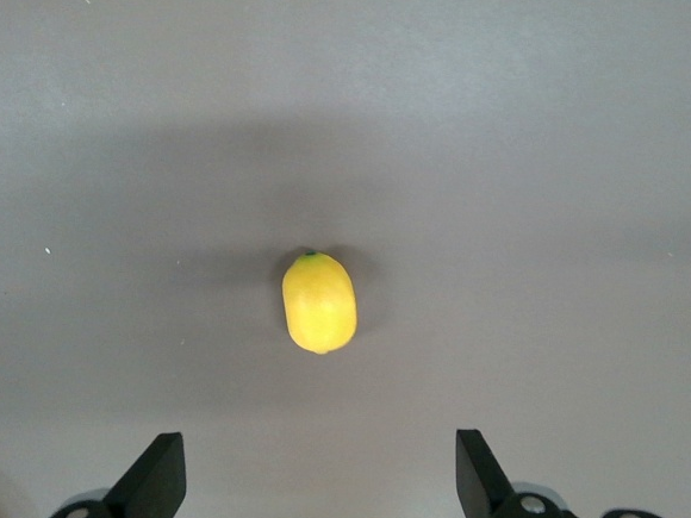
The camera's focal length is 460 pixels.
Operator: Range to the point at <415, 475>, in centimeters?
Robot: Somewhere near 49.8 centimeters.
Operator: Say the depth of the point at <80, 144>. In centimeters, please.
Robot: About 39.2 centimeters.
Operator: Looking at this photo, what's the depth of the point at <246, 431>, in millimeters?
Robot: Estimated at 483 millimeters.
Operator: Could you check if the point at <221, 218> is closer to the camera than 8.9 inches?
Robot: no
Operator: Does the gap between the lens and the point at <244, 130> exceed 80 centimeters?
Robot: no
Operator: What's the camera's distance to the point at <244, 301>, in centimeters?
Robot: Estimated at 43.5 centimeters.
